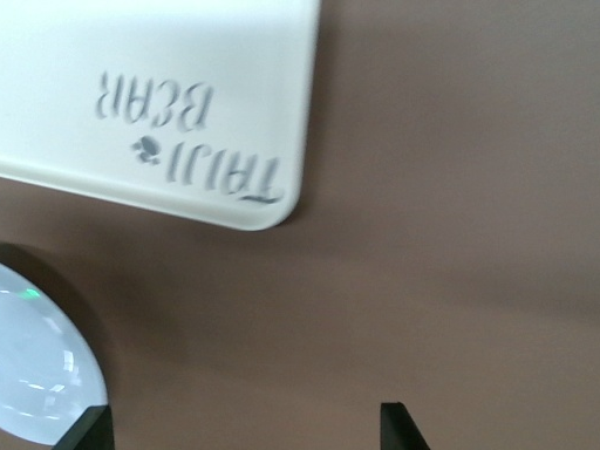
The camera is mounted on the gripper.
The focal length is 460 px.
**Question:** I'd like the distance from the camera to pixel (500,423).
A. 119 centimeters
B. 16 centimeters
C. 61 centimeters
D. 32 centimeters
**Answer:** D

**Question:** I want to know how far pixel (287,294) is from pixel (500,423).
A. 17 centimeters
B. 5 centimeters
C. 9 centimeters
**Answer:** A

**Question:** what depth is pixel (287,294) at
A. 7 centimeters
B. 3 centimeters
C. 32 centimeters
D. 15 centimeters
**Answer:** C

**Question:** Check whether pixel (151,236) lies at a greater depth than pixel (584,34).
A. Yes
B. No
**Answer:** A

**Question:** Which is at a greater distance from the camera, pixel (327,127) or pixel (19,226)?
A. pixel (327,127)
B. pixel (19,226)
**Answer:** B

